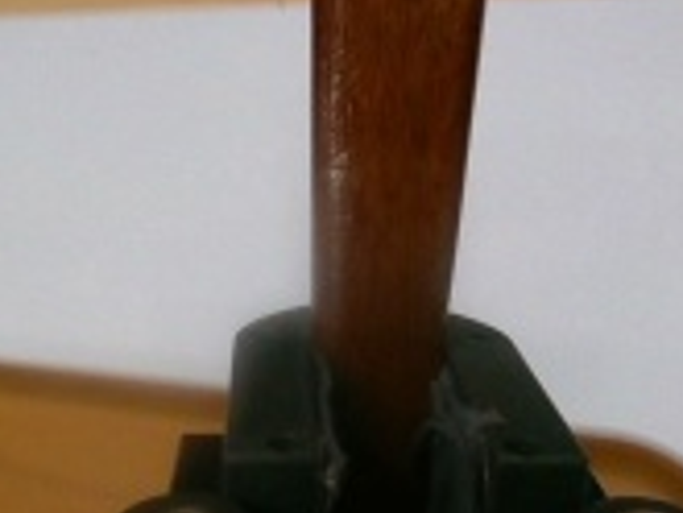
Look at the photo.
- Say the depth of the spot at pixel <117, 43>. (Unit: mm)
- 431 millimeters
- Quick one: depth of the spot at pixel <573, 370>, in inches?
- 10.6 inches
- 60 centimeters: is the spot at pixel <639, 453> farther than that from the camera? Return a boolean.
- False
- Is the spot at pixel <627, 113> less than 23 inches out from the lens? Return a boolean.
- True
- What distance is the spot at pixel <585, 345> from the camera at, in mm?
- 275 millimeters
